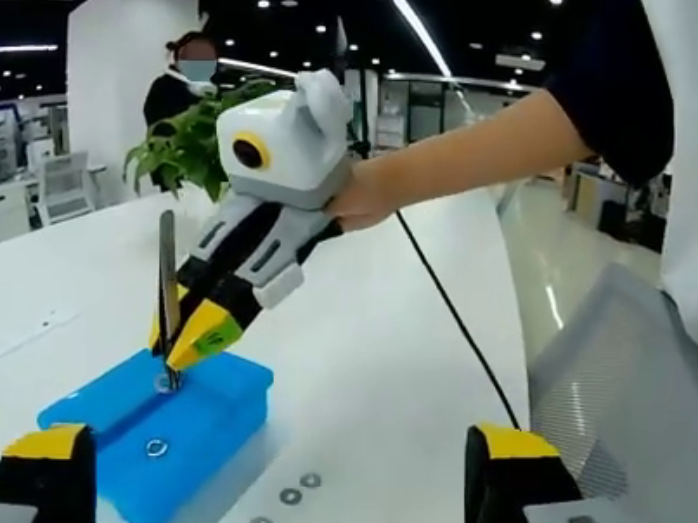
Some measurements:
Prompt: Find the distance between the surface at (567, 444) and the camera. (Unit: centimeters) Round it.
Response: About 27cm from the camera.

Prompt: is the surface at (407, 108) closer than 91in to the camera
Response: No

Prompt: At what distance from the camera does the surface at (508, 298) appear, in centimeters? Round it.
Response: Around 56cm.

